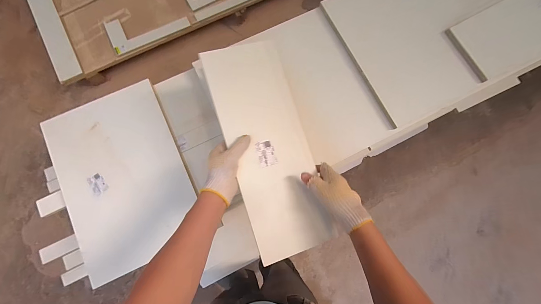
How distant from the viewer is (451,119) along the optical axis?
1420 mm

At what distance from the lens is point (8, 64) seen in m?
1.535

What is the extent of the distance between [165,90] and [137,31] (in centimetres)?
99.1

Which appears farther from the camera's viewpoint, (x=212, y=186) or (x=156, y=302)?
(x=212, y=186)

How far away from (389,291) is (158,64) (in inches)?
64.50

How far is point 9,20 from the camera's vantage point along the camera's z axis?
1536 mm

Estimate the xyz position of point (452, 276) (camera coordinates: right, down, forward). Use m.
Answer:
(1.015, 0.695, 1.353)

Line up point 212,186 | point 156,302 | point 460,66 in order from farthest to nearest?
point 460,66 > point 212,186 > point 156,302

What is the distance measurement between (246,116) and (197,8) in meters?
1.259

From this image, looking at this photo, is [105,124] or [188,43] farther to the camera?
[188,43]

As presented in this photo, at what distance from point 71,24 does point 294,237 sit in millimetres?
1794

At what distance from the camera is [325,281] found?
1.389m

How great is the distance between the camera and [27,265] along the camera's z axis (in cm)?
132.3

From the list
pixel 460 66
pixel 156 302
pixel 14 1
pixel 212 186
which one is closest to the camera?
pixel 156 302

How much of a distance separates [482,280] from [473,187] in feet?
1.646

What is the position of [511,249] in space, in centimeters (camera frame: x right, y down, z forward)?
(130.0, 52.7, 130.8)

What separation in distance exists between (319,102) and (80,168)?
68.5 centimetres

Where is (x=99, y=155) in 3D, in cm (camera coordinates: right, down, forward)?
(-46.8, 0.9, 66.7)

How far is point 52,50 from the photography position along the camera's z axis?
4.573 feet

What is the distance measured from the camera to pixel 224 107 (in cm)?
53.0

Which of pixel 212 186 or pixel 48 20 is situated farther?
pixel 48 20

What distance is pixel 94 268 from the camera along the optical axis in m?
0.623

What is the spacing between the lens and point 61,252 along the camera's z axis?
2.668ft
